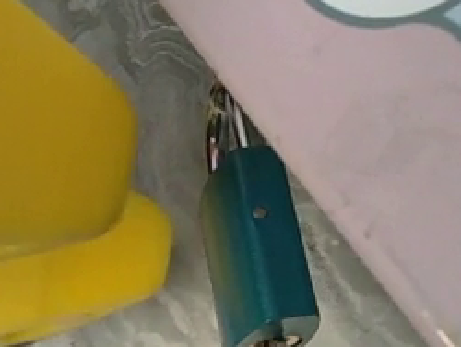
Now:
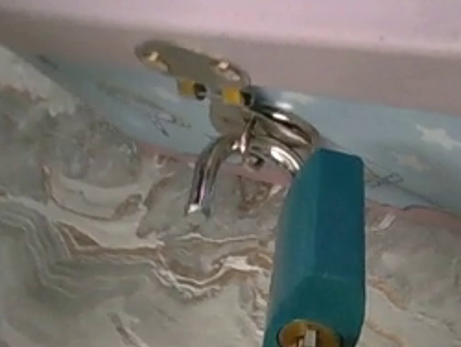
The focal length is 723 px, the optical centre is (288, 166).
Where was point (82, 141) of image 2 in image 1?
out of view
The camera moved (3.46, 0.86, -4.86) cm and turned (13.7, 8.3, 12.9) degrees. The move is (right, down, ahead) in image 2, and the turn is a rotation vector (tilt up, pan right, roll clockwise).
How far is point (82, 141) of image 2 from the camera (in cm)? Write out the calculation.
Match in image 1: out of view, so can't triangulate
Depth ≈ 22.9 cm
